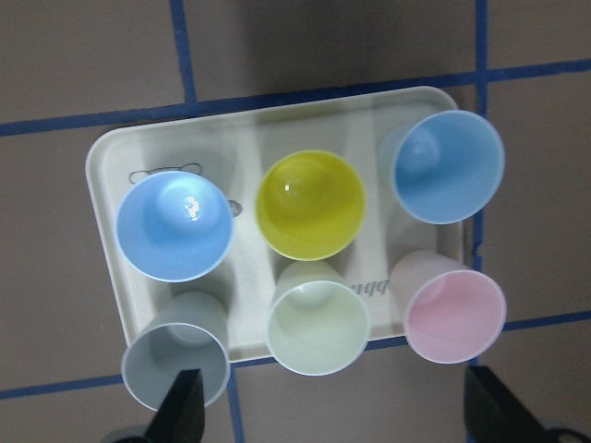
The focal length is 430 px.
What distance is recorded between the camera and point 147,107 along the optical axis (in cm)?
34.1

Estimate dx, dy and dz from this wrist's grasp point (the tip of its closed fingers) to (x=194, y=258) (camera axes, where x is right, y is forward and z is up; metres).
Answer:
(-0.088, 0.152, 0.031)

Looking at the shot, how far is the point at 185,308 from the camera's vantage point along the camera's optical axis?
12.88 inches

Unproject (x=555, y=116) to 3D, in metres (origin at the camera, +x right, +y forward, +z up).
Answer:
(0.223, 0.371, 0.093)

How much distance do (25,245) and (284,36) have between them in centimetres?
27.6

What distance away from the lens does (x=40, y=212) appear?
35.3 cm

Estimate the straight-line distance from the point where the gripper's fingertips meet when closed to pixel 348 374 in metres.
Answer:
0.27

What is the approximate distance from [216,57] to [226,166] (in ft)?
0.28

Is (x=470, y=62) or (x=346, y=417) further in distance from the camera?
(x=346, y=417)

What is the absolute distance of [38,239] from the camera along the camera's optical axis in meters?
0.36

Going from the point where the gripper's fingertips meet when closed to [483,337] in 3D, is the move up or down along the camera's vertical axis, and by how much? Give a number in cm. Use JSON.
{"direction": "down", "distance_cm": 2.9}

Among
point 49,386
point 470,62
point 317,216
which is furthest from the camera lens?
point 49,386

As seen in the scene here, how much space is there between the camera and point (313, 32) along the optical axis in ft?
1.11

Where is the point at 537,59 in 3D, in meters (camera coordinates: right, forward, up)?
(0.200, 0.357, 0.137)

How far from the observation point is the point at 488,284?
31.2 centimetres

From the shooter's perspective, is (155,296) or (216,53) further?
(155,296)

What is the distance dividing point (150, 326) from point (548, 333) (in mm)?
377

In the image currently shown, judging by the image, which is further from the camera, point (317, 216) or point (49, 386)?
point (49, 386)

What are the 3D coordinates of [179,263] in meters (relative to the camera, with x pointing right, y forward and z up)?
(-0.085, 0.307, -0.029)

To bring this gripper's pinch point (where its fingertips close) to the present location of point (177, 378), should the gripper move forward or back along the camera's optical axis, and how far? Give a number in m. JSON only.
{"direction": "back", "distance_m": 0.022}

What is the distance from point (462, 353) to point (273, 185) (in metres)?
0.19

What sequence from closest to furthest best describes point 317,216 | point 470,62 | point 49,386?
point 317,216 → point 470,62 → point 49,386

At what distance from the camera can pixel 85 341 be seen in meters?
0.39

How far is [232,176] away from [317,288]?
11.8 cm

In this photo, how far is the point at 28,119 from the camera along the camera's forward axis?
33.6cm

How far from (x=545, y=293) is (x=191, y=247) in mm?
336

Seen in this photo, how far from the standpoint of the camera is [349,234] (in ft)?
0.95
